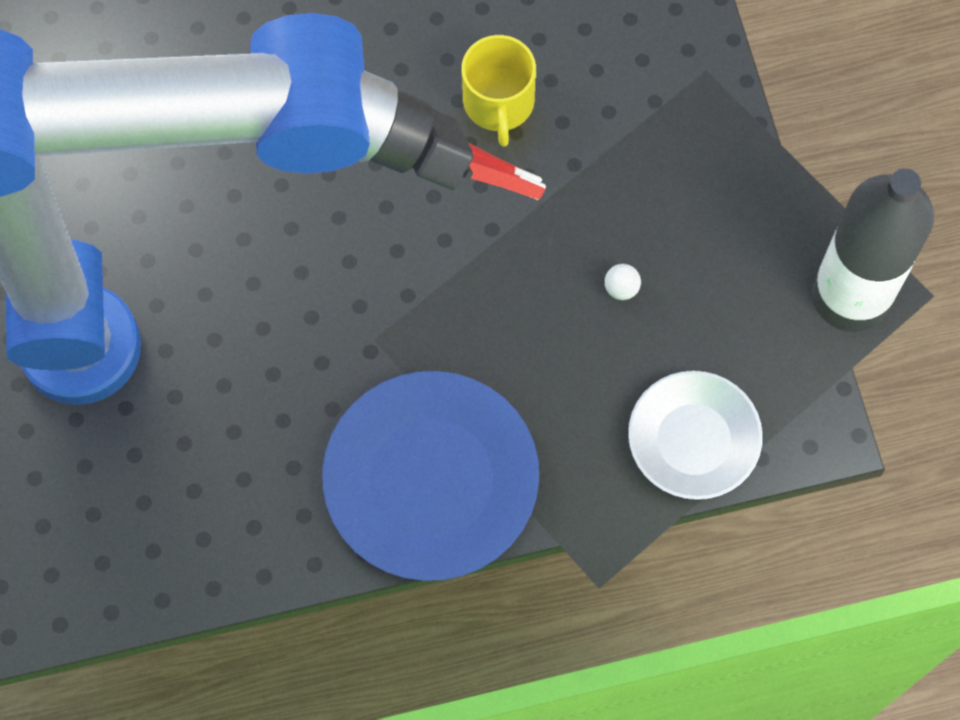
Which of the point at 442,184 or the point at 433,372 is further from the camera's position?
the point at 433,372

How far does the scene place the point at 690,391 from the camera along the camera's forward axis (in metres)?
2.151

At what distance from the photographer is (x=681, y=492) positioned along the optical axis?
210.5 centimetres

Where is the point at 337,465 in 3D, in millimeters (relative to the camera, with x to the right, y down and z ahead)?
(-155, 115, 2121)

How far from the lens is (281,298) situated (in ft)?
7.227

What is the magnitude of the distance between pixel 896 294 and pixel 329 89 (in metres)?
0.724

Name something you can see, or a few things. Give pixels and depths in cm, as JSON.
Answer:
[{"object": "plate", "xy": [430, 475], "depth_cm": 213.0}, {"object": "ball", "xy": [622, 281], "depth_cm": 216.4}]

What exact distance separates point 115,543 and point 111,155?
1.512 ft

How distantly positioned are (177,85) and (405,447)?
0.599 m

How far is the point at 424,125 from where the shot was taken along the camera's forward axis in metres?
1.788

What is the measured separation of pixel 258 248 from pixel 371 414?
0.243 meters

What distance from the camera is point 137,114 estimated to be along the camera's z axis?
1.658 metres

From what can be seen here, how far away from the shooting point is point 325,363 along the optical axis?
85.73 inches

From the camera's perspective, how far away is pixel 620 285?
216.5 centimetres

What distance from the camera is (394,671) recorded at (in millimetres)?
2972

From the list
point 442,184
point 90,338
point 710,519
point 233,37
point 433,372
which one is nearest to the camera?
point 442,184

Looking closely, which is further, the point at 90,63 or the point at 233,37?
the point at 233,37

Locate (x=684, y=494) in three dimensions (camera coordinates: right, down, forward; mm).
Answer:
(220, 145, 2103)
